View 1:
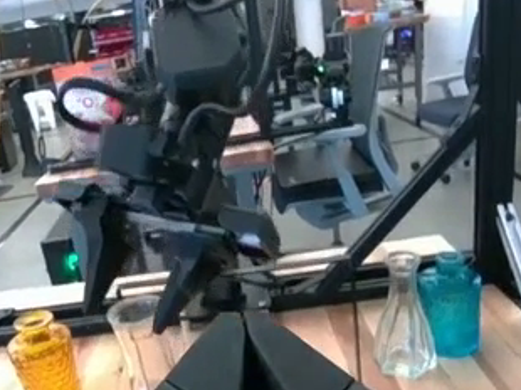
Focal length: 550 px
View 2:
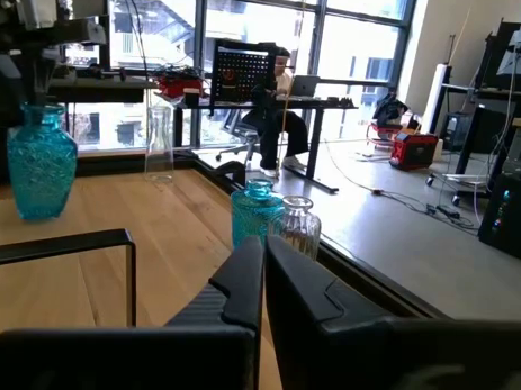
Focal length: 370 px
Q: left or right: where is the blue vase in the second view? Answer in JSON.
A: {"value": "left"}
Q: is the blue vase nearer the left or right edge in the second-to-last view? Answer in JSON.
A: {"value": "right"}
